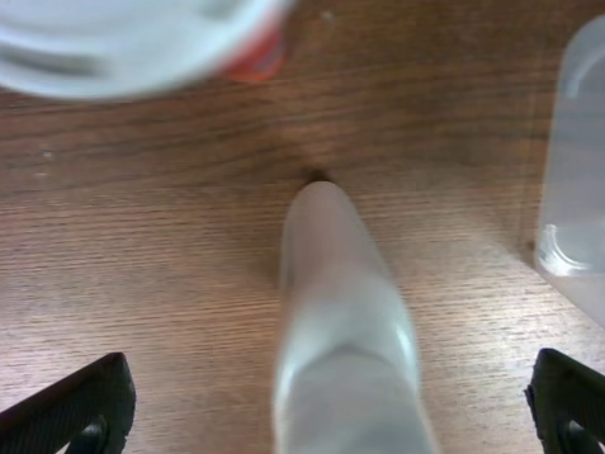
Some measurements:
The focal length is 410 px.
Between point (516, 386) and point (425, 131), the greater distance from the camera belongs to point (516, 386).
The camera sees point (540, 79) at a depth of 16.0 cm.
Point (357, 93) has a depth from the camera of 16.2 cm.
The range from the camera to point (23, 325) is 18.9 cm.
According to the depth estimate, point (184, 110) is 16.5 cm from the camera.
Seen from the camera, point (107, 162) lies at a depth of 17.0 cm.
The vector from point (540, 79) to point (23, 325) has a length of 24.4 cm.
